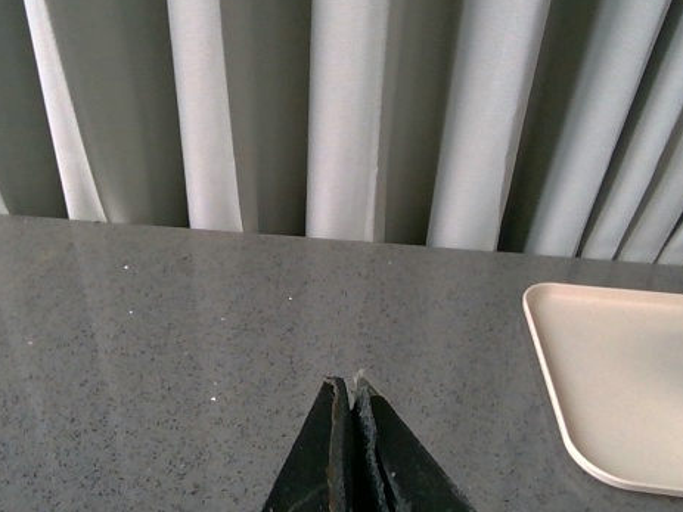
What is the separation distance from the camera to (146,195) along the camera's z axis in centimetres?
65.5

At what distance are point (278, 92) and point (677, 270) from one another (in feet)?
1.45

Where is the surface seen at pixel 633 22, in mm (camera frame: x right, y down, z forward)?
(230, -184, 489)

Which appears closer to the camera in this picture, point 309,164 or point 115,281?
point 115,281

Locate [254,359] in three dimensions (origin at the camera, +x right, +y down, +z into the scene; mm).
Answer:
(-69, 82, 461)

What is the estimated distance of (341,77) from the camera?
1.761ft

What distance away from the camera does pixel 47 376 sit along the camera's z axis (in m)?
0.43

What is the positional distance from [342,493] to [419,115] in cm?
55.2

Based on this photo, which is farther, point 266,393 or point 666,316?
point 666,316

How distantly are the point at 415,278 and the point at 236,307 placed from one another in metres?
0.18

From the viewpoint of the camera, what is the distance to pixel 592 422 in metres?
0.42

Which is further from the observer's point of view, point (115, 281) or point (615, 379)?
point (115, 281)

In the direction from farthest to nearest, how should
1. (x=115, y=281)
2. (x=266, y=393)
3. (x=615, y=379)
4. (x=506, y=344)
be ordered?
1. (x=115, y=281)
2. (x=506, y=344)
3. (x=615, y=379)
4. (x=266, y=393)

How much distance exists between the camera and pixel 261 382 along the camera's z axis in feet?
1.44

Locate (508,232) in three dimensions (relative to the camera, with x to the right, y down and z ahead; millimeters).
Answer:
(182, -25, 667)

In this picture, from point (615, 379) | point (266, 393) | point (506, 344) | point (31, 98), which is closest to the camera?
point (266, 393)

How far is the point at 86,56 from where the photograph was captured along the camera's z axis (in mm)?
533

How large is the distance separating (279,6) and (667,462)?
0.47 meters

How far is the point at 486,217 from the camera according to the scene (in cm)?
62.2

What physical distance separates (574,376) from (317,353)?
19.9 cm

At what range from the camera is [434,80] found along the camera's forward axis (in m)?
0.57

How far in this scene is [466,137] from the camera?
0.58 m

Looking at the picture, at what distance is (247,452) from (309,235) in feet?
1.06
